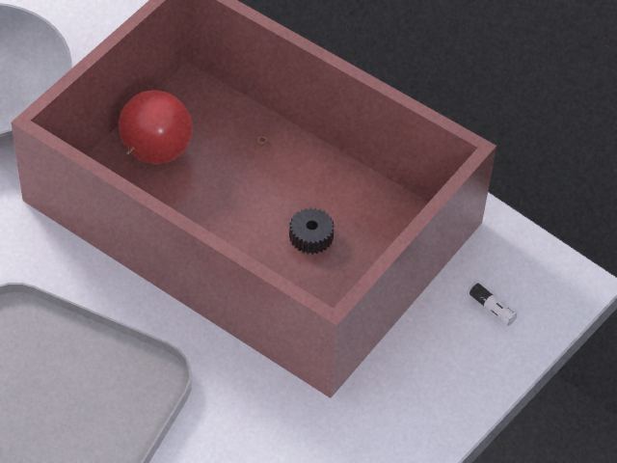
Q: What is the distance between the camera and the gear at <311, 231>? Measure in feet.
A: 5.7 feet
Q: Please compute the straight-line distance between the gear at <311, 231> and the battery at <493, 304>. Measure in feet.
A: 0.6 feet
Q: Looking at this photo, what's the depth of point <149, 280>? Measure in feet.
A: 5.6 feet
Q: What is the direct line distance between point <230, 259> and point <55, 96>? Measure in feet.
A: 0.8 feet
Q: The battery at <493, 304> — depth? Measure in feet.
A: 5.5 feet
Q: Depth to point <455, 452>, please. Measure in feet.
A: 5.3 feet
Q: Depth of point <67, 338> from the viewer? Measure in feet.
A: 5.5 feet
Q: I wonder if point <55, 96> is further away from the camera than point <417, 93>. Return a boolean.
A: False
